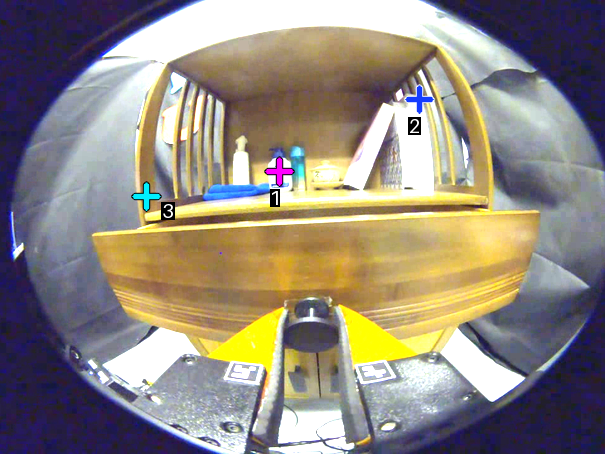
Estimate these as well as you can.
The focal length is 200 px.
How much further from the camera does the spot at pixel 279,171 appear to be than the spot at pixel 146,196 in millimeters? The spot at pixel 279,171 sits 262mm further back.
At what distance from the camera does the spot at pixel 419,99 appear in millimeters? 314mm, roughly.
